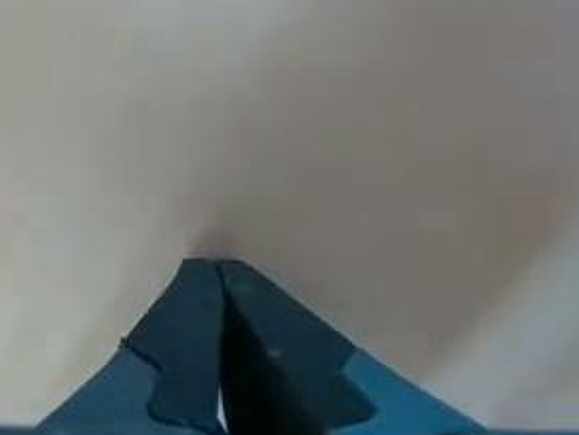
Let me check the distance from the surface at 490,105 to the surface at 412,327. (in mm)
I get 31mm.
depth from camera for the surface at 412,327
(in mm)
97mm, roughly.
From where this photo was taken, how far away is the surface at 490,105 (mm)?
84mm.
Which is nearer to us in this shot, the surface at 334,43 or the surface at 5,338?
The surface at 334,43, it seems.
